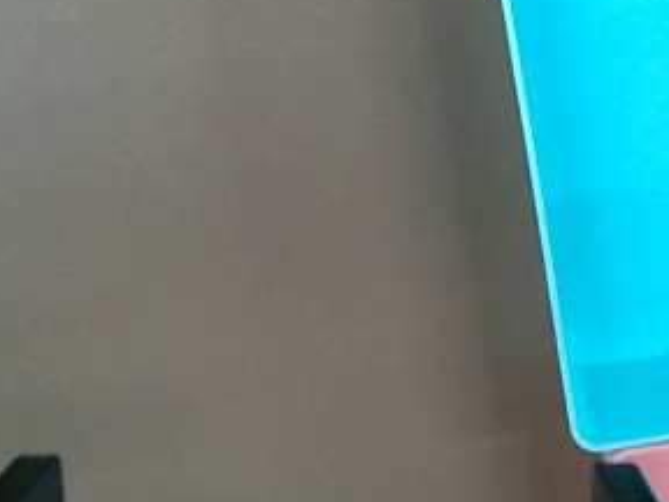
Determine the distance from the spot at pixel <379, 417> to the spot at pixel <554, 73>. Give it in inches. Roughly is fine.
10 in
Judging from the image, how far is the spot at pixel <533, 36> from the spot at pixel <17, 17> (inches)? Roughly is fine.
13 in
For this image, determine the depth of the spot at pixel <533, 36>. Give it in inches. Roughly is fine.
21 in
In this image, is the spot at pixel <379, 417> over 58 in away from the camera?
No
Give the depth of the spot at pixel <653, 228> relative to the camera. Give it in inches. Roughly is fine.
22 in
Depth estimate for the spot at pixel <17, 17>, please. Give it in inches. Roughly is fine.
23 in
